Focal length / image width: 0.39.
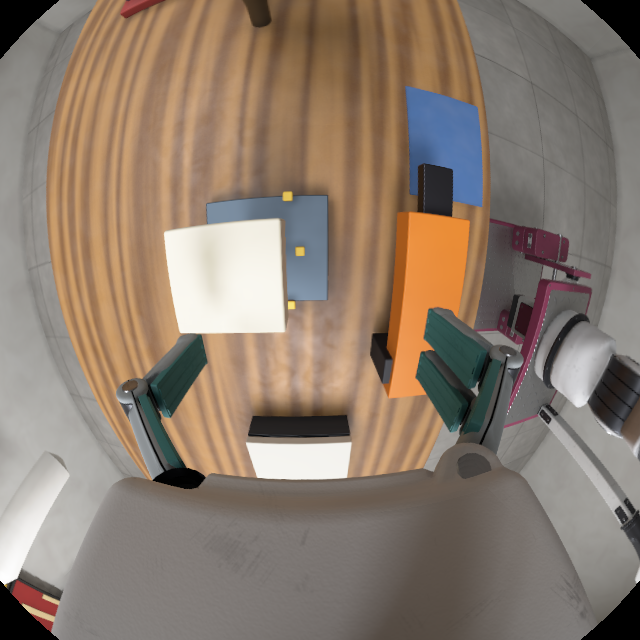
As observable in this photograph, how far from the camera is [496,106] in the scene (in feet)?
2.546

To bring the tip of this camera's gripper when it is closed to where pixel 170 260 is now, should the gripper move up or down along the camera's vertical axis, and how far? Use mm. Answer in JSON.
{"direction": "up", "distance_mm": 54}

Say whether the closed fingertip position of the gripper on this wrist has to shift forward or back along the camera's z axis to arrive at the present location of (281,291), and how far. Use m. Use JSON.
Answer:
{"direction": "forward", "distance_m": 0.024}

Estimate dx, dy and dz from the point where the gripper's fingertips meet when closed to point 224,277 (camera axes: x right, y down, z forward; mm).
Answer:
(-57, -41, 18)

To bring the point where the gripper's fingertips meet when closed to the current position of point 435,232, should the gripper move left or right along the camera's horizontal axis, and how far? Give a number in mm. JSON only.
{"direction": "right", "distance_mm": 129}

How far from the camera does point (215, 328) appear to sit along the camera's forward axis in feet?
0.527

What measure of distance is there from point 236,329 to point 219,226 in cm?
6.9

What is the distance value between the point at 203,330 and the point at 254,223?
0.081 meters

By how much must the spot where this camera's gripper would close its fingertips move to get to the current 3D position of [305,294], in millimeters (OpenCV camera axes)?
(-16, -49, 201)

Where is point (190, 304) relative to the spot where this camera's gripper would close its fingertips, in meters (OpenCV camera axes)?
(-0.085, -0.025, 0.024)

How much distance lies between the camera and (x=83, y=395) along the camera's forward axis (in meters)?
1.424

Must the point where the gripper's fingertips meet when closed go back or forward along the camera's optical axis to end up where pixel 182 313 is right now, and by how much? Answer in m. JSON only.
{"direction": "forward", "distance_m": 0.026}

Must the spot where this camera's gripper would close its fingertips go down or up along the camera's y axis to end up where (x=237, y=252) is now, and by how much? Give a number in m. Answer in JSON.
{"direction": "up", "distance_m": 0.056}

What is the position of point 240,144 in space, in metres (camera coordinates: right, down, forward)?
(-0.108, -0.238, 0.267)

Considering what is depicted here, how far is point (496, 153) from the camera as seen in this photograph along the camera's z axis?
2.951 feet

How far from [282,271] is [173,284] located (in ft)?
0.251

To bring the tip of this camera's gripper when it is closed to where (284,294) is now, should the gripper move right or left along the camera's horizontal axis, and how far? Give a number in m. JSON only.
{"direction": "left", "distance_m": 0.019}

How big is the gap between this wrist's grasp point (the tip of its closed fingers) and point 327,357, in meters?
0.269

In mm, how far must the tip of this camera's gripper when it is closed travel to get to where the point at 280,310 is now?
41

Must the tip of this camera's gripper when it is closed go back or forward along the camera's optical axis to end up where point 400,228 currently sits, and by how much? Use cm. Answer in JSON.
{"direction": "forward", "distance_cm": 13.2}
